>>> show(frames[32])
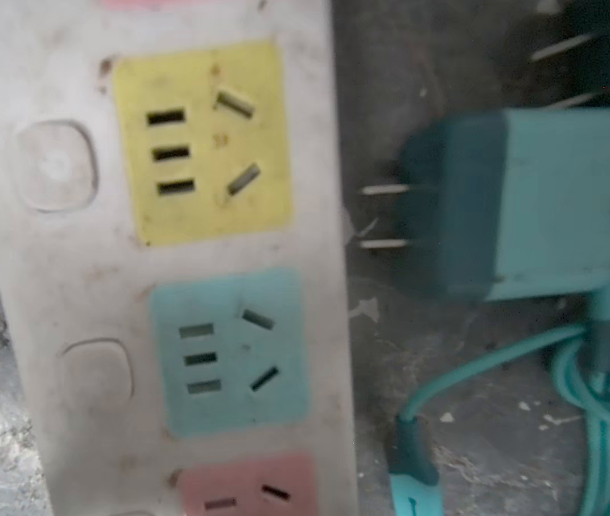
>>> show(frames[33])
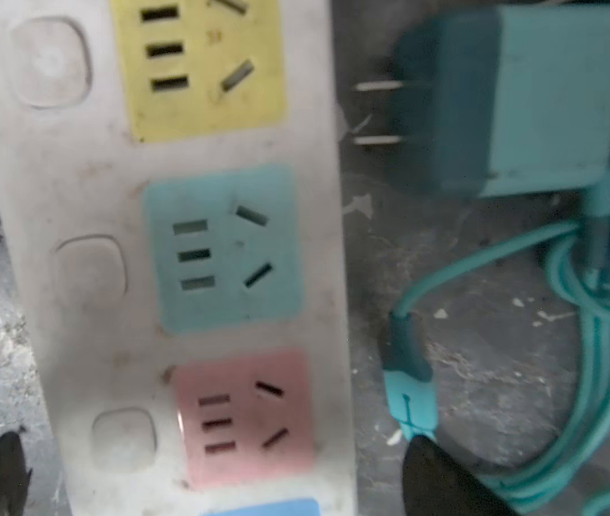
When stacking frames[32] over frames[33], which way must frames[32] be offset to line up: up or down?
up
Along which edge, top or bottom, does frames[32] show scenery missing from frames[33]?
top
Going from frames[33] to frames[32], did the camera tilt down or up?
up
